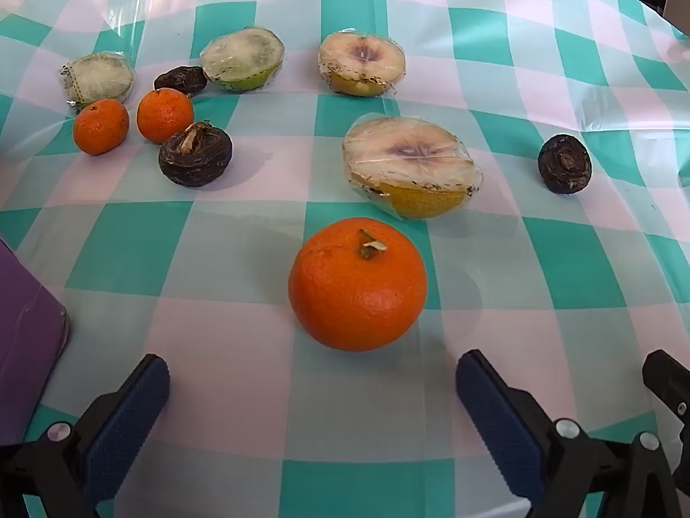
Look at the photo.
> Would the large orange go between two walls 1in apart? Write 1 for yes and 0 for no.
0
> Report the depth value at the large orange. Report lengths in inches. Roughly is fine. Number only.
4
